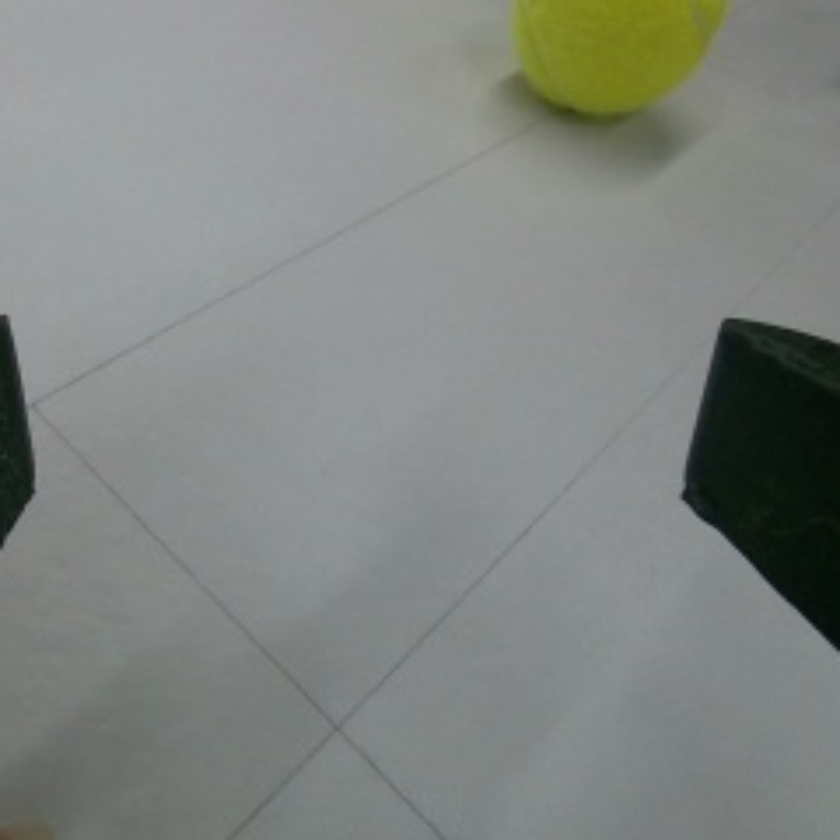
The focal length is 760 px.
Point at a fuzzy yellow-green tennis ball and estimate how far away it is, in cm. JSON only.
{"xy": [607, 50], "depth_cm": 23.4}
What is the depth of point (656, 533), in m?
0.157
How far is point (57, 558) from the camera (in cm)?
13.5
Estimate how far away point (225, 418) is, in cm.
16.1
